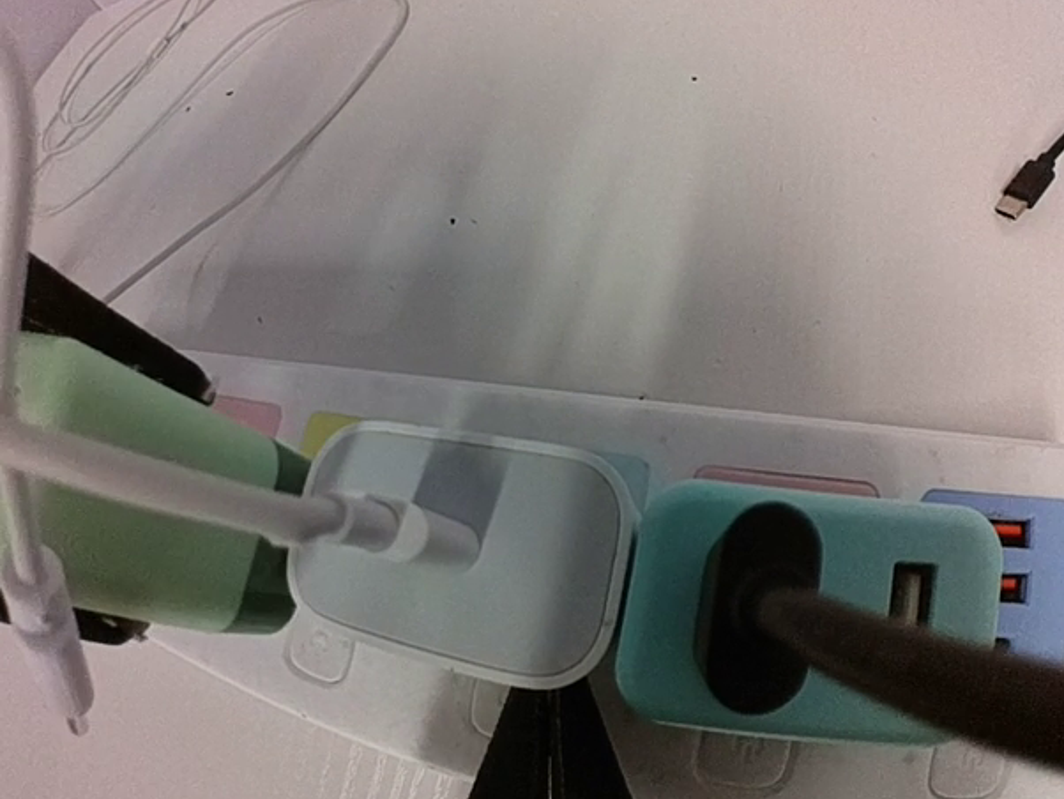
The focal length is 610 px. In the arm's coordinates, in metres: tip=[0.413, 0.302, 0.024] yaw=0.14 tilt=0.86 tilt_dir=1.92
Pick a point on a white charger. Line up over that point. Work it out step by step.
White charger: pixel (467, 554)
Spot straight below the gripper: (585, 676)
Offset right in the image ≈ 0.001 m
Offset up in the image ≈ 0.021 m
Image right, in the arm's axes = (cos(yaw), sin(yaw)) = (cos(0.14), sin(0.14)) = (0.990, 0.140)
Image up, in the arm's axes = (-sin(yaw), cos(yaw)) = (-0.140, 0.990)
Move = offset right × image right + offset up × image up = 0.001 × (0.990, 0.140) + 0.021 × (-0.140, 0.990) = (-0.002, 0.021) m
Target = tip + move = (0.413, 0.302) + (-0.002, 0.021) = (0.411, 0.323) m
Distance to move = √((-0.002)² + 0.021²) = 0.021 m
Already lined up (within 0.02 m)? 0.021 ≥ 0.02, so no
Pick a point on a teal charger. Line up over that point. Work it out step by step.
Teal charger: pixel (858, 563)
Spot straight below the gripper: (585, 676)
Offset right in the image ≈ 0.043 m
Offset up in the image ≈ 0.017 m
Image right, in the arm's axes = (cos(yaw), sin(yaw)) = (cos(0.14), sin(0.14)) = (0.990, 0.140)
Image up, in the arm's axes = (-sin(yaw), cos(yaw)) = (-0.140, 0.990)
Move = offset right × image right + offset up × image up = 0.043 × (0.990, 0.140) + 0.017 × (-0.140, 0.990) = (0.040, 0.023) m
Target = tip + move = (0.413, 0.302) + (0.040, 0.023) = (0.453, 0.325) m
Distance to move = √(0.040² + 0.023²) = 0.046 m
Already lined up (within 0.02 m)? 0.046 ≥ 0.02, so no
